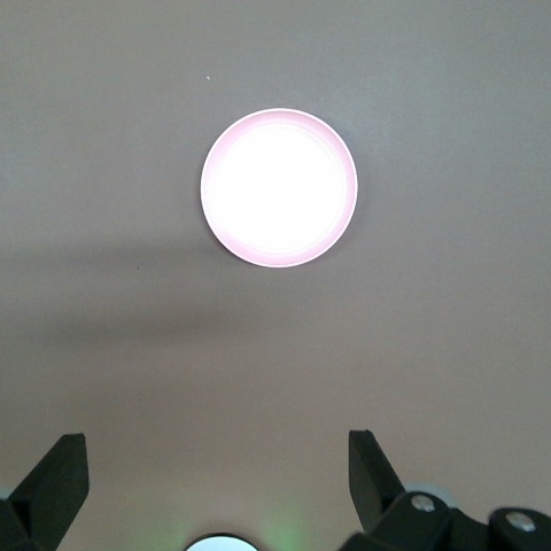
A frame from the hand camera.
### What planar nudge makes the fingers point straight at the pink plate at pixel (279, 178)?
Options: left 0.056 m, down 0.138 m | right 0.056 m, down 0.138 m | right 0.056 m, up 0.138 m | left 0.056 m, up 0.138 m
right 0.056 m, up 0.138 m

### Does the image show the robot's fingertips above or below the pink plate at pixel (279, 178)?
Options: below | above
below

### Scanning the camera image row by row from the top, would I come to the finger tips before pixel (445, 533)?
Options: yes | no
yes

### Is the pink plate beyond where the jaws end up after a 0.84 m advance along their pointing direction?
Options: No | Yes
No

